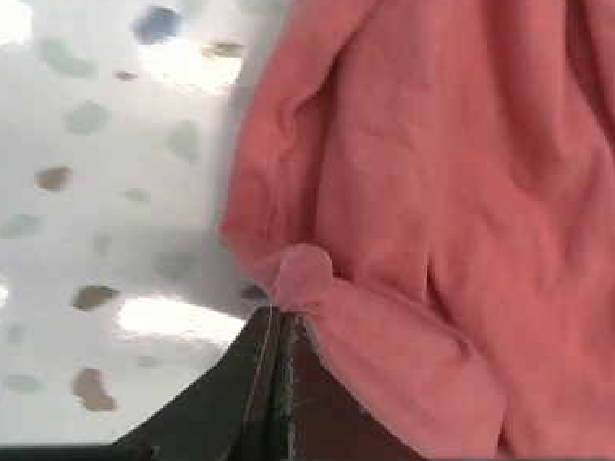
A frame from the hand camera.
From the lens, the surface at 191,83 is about 22.7 centimeters away.
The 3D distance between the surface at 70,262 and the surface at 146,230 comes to 2.8 centimeters.
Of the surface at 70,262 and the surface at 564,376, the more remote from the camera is the surface at 564,376.
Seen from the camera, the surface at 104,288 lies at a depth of 22.9 centimeters.
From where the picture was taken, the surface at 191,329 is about 24.1 centimeters away.
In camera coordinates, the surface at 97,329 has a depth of 23.1 centimeters.
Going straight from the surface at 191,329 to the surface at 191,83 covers 9.2 centimeters.
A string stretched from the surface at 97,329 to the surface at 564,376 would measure 19.7 centimeters.
